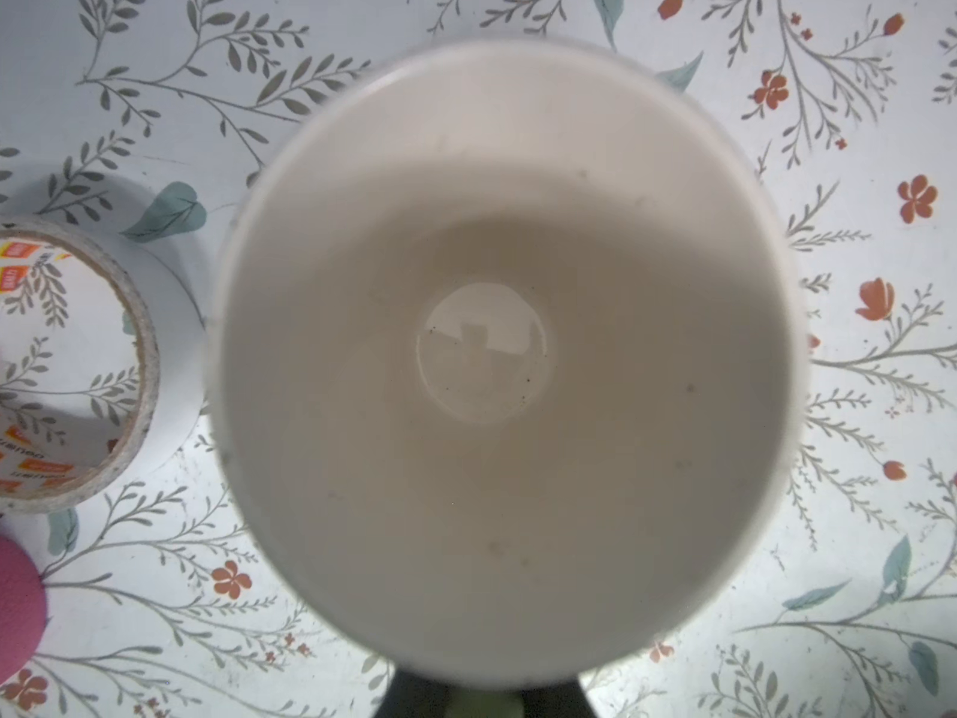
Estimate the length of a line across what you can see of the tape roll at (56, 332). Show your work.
Real size ≈ 8.7 cm
Edges: (54, 223), (54, 510)
Size in pixels = 510 - 223 = 287 px
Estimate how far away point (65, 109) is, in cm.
15.0
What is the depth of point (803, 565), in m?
0.17
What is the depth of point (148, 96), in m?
0.15
